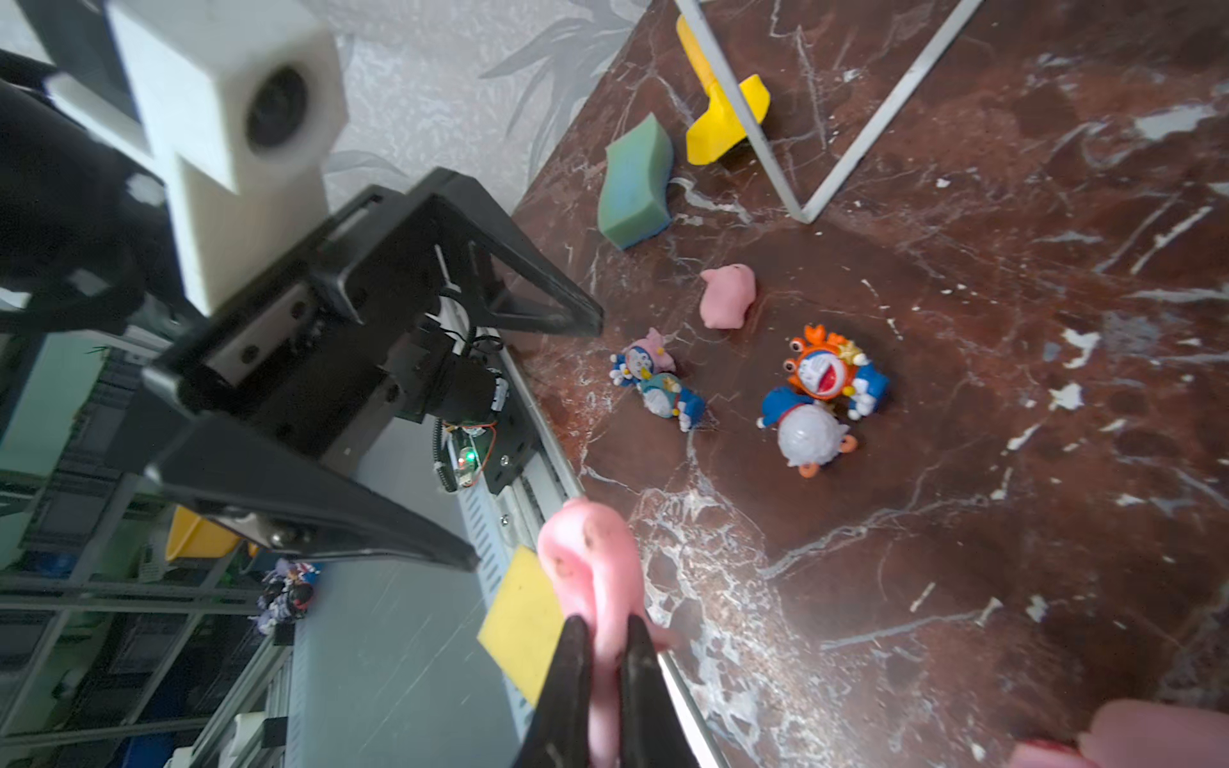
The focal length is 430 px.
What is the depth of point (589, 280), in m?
0.440
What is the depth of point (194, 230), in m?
0.111
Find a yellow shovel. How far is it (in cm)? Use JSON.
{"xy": [714, 132], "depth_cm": 37.8}
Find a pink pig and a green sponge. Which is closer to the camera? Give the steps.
Pink pig: at (727, 299), depth ≈ 28.6 cm
Green sponge: at (634, 214), depth ≈ 37.7 cm
Depths: 28.6 < 37.7
Answer: pink pig
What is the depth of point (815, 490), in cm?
23.2
